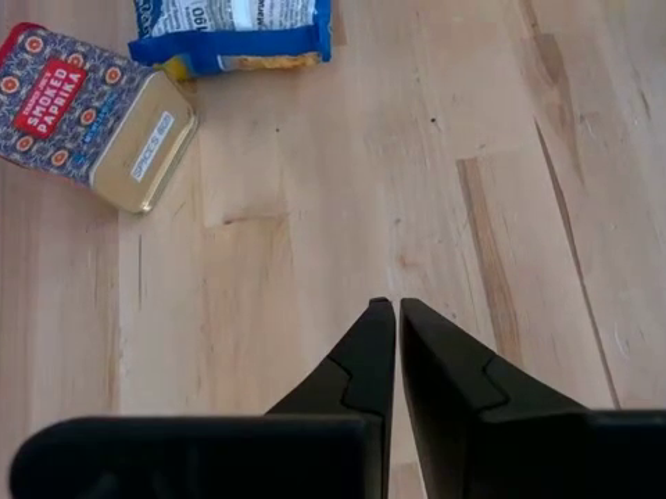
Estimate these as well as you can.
Tell which is farther away: the spot at pixel [410, 341] or the spot at pixel [654, 225].
the spot at pixel [654, 225]
I want to know how far the spot at pixel [343, 173] is from the camera. A rough figure will do.
23 centimetres
What's the camera's distance to the spot at pixel [314, 201]? A rough figure will do.
23 centimetres
In this picture, how far from the camera is the spot at pixel [529, 300]? A rough figure will do.
20 centimetres
How much distance separates the camera from the spot at pixel [203, 304]? A rough figure will do.
22 centimetres
